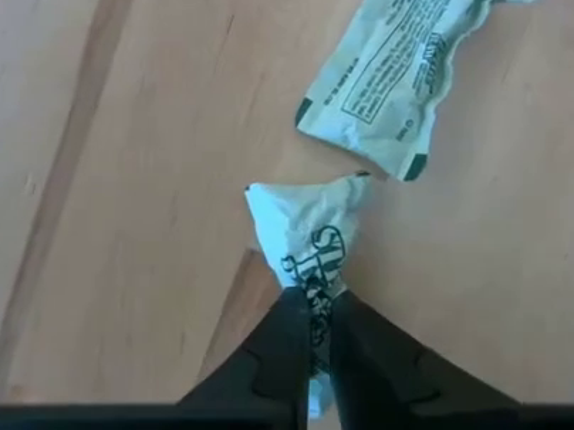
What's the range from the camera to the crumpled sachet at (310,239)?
10 cm.
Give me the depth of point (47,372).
11 cm.
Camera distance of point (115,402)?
11 cm.
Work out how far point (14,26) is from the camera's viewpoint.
11 cm.
